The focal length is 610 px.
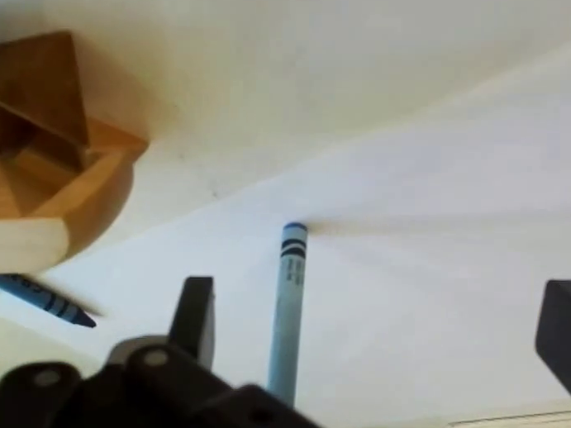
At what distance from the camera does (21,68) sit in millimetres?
144

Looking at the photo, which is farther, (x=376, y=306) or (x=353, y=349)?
(x=353, y=349)

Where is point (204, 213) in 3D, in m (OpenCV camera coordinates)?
(-0.027, 0.000, 0.204)

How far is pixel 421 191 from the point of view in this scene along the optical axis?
18.6 centimetres

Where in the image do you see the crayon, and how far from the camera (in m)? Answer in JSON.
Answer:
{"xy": [289, 306], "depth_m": 0.188}

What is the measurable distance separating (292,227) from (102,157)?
2.96 inches

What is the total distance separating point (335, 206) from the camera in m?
0.195

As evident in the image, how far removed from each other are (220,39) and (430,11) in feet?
0.160

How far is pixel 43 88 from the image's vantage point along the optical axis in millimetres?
147

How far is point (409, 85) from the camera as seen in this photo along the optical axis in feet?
0.505

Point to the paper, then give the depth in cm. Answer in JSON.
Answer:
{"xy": [437, 282], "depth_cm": 22.6}

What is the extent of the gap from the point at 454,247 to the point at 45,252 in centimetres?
13.1

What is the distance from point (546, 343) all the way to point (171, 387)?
0.338 feet

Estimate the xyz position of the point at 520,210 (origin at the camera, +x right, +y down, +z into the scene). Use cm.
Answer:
(7.2, -0.1, 18.9)

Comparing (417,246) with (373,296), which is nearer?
(417,246)

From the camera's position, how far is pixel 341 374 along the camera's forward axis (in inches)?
11.90

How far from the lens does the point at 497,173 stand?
0.176 meters

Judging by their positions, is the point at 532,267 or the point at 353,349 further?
the point at 353,349

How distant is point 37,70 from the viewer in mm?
146
